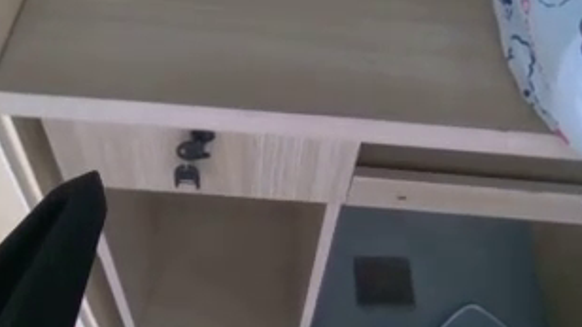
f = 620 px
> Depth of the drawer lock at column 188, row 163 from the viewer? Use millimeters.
548mm
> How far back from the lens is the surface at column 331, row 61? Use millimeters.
546mm
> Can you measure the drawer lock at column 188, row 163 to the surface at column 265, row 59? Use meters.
0.114m
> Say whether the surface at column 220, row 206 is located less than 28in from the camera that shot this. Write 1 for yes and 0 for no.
0
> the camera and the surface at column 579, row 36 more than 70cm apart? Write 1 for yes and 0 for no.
0
